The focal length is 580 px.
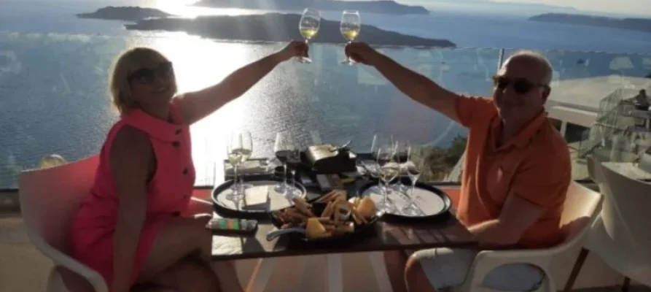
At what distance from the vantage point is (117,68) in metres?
1.91

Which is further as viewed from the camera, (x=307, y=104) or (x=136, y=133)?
(x=307, y=104)

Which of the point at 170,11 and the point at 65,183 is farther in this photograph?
the point at 170,11

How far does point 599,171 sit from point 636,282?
1.05 m

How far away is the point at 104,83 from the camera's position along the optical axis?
277 cm

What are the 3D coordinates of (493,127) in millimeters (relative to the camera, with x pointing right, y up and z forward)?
(648, 72, 2225)

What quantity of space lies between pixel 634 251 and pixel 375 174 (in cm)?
121

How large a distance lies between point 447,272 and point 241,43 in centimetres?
142

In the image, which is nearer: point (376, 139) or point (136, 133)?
point (136, 133)

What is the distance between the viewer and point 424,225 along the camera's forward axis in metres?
1.85

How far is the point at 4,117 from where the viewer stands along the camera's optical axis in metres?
2.80

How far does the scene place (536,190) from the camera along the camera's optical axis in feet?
6.45

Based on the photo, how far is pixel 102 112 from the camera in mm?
2809

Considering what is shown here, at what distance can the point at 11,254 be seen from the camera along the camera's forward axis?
275 cm

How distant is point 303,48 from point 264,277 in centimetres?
93

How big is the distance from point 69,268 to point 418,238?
107 centimetres

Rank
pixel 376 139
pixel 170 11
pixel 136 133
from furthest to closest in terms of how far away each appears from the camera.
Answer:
pixel 170 11 > pixel 376 139 > pixel 136 133

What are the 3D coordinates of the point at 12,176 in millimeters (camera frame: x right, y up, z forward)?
(-1574, -152, 2889)

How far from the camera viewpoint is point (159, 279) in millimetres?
1992

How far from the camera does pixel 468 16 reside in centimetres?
320

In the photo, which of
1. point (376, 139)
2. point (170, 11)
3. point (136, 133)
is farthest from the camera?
point (170, 11)

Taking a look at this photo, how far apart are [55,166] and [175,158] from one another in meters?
0.43

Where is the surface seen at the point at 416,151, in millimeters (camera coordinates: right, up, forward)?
(437, -26, 2760)
